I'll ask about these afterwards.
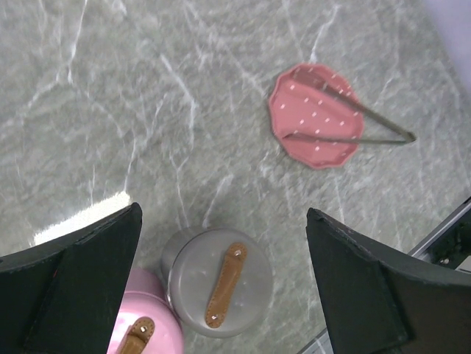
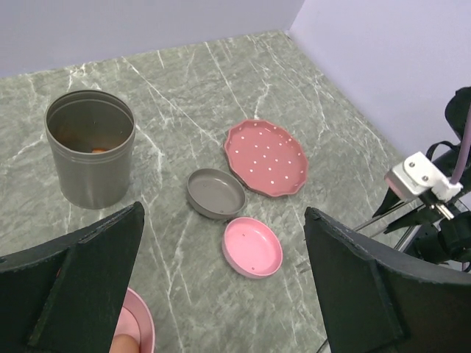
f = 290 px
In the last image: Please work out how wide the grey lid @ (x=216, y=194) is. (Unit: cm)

approximately 11.6 cm

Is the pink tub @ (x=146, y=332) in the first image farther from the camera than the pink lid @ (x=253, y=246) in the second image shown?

no

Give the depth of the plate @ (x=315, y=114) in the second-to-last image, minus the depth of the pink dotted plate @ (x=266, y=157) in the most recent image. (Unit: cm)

-10.1 cm

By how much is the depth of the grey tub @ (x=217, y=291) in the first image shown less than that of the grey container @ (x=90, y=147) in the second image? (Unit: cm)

19.3 cm

